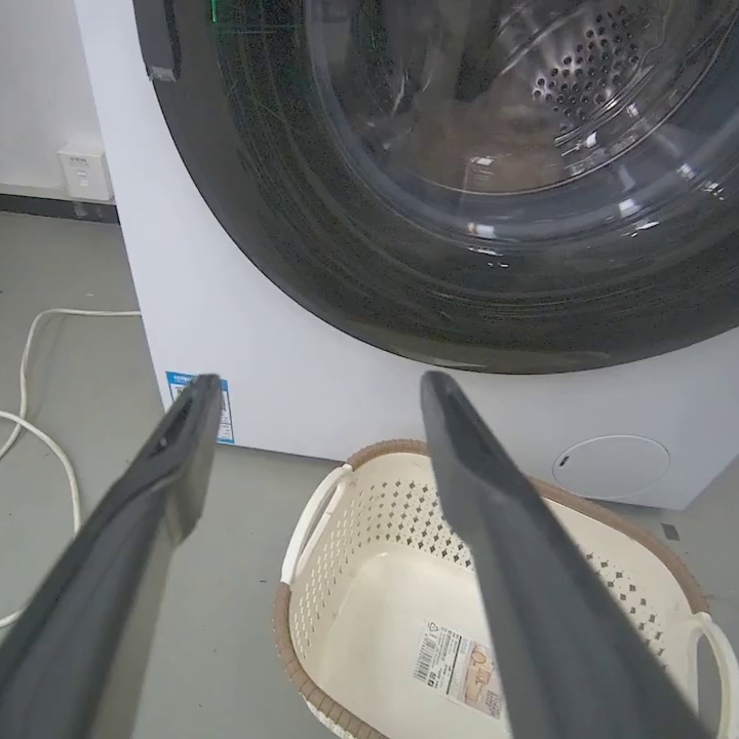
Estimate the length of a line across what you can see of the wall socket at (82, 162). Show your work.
Real size ≈ 11.8 cm
Opposite edges: (78, 141), (90, 201)
Apparent size = √((90 − 78)² + (201 − 141)²) = 61 px
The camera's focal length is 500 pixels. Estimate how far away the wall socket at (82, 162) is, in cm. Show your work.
Distance = focal length × real size ÷ apparent size = 500 × 11.8 ÷ 61 = 96.7 cm
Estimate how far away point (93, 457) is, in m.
0.634
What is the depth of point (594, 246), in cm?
36.9
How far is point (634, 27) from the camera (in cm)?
31.9
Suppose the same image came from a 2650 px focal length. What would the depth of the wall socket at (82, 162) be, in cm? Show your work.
Distance = focal length × real size ÷ apparent size = 2650 × 11.8 ÷ 61 = 512.6 cm
